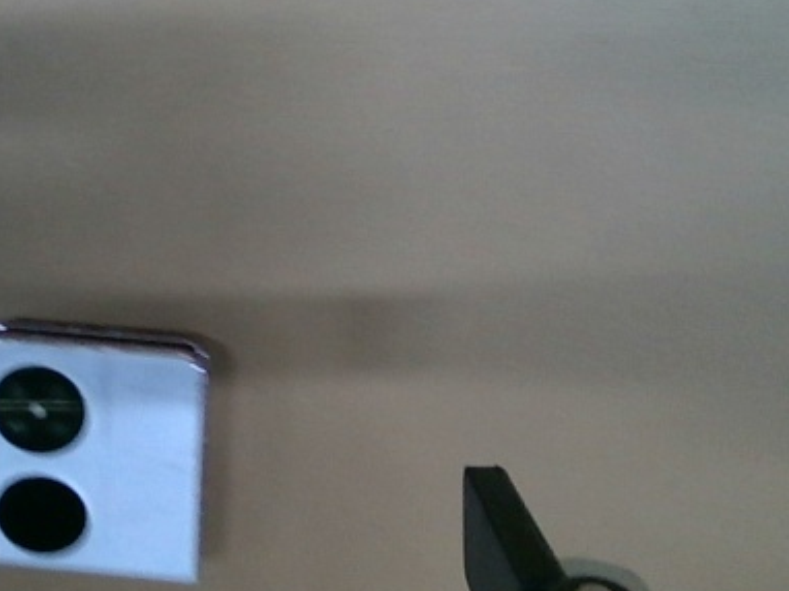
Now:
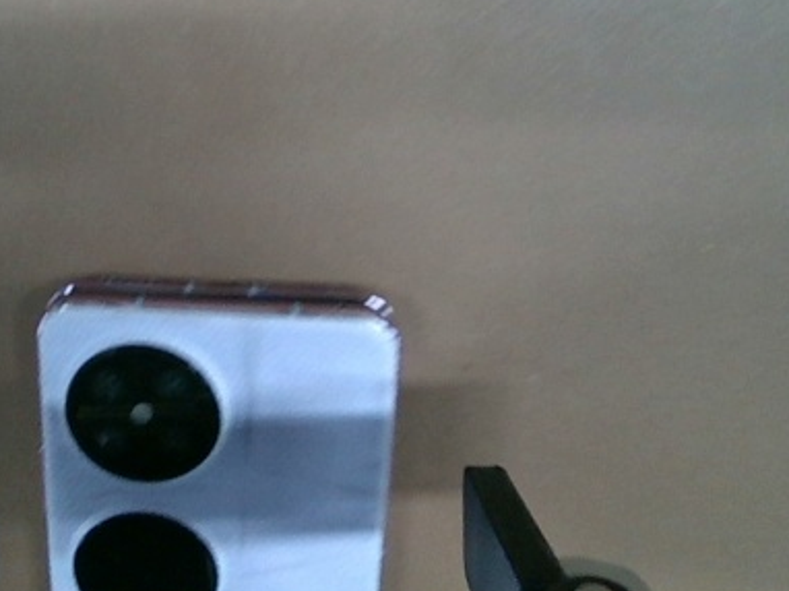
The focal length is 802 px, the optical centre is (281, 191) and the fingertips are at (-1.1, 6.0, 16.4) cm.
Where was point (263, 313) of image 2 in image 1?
[119, 349]
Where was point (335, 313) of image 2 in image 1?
[165, 353]
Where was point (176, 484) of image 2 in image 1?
[61, 458]
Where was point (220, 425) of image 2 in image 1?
[86, 420]
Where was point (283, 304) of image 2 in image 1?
[134, 345]
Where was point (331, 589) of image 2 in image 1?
[162, 532]
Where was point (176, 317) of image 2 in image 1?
[63, 349]
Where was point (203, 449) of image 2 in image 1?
[76, 435]
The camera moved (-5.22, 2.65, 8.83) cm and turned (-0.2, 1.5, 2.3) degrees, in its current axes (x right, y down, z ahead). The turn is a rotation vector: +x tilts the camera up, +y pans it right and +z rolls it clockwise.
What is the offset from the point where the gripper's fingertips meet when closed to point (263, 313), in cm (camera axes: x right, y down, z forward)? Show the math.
Match in image 1: (119, 349)
Lens distortion: small
With the camera's turn undone = (119, 349) rotated by (0.2, -1.5, -2.3) degrees = (104, 354)
Shift in x = 104 - 263 = -159 px
Pixels from centre = 104 - 281 = -177 px
Depth = (focal length × move right - pixels from centre × move ahead) / shift = (802 × (-5.22) - (-177) × 8.83) / (-159) = (-4186.44 - (-1562.91)) / (-159) = -2623.53 / (-159) = 16.5 cm
Right of the camera = (x - centre x) × depth / focal length = (263 - 281) × 16.5 / 802 = -0.4 cm
Down from the camera = (y - centre y) × depth / focal length = (313 - 191) × 16.5 / 802 = 2.5 cm
Offset = (right, down, depth) - fingertips = (-0.4, 2.5, 16.5) - (-1.1, 6.0, 16.4) = (0.7, -3.5, 0.1) cm
Would the fingertips close on that exact spot? no
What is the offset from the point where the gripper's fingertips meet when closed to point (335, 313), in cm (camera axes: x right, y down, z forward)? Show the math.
Match in image 1: (165, 353)
Lens distortion: small
With the camera's turn undone = (165, 353) rotated by (0.2, -1.5, -2.3) degrees = (150, 356)
Shift in x = 150 - 335 = -185 px
Pixels from centre = 150 - 281 = -131 px
Depth = (focal length × move right - pixels from centre × move ahead) / shift = (802 × (-5.22) - (-131) × 8.83) / (-185) = (-4186.44 - (-1156.73)) / (-185) = -3029.71 / (-185) = 16.4 cm
Right of the camera = (x - centre x) × depth / focal length = (335 - 281) × 16.4 / 802 = 1.1 cm
Down from the camera = (y - centre y) × depth / focal length = (313 - 191) × 16.4 / 802 = 2.5 cm
Offset = (right, down, depth) - fingertips = (1.1, 2.5, 16.4) - (-1.1, 6.0, 16.4) = (2.2, -3.5, 0.0) cm
Would the fingertips close on that exact spot? no
